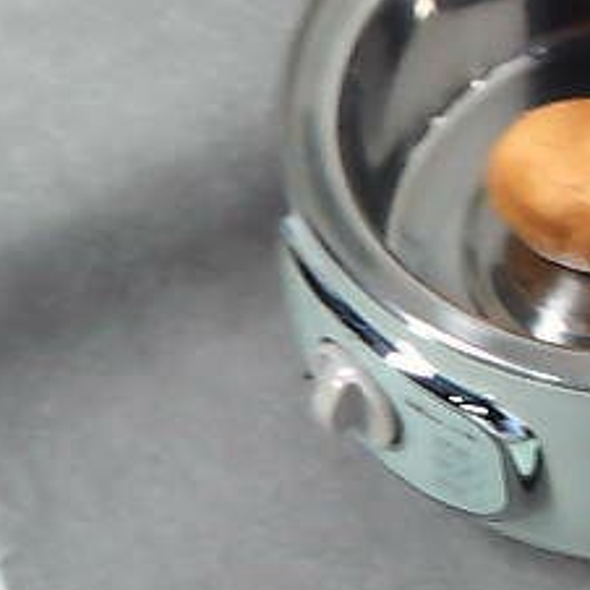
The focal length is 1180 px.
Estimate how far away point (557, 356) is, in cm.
31.1
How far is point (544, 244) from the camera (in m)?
0.405
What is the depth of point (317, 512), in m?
0.454
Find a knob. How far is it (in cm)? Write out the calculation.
Pixel: (348, 405)
Edges: (311, 364), (385, 444)
Size in the image = √((385 − 311)² + (444 − 364)²) = 109 px
Real size ≈ 3.5 cm
Distance from the camera = focal length × real size / size in the image = 1180 × 3.5 / 109 = 37.9 cm
